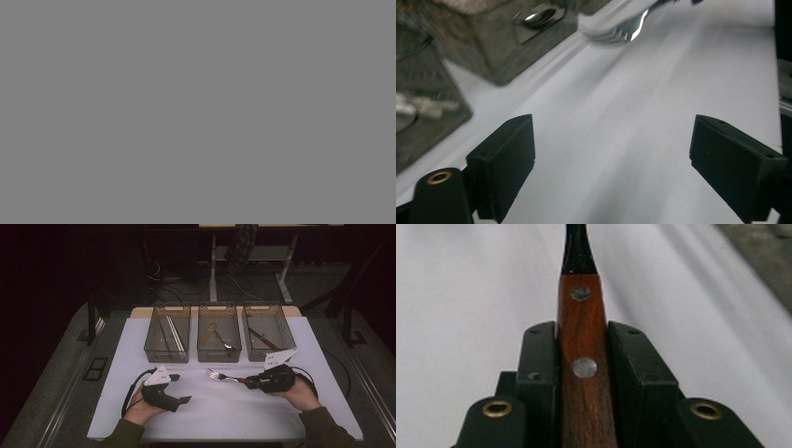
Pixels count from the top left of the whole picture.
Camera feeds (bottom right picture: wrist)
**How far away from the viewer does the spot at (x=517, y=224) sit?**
23.6 centimeters

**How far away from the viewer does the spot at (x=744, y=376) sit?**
18.6 centimeters

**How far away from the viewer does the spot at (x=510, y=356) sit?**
18.9 centimeters

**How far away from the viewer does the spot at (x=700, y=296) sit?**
20.8 centimeters

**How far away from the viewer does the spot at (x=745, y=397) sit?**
18.1 centimeters

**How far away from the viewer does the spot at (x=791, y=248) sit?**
18.7 centimeters

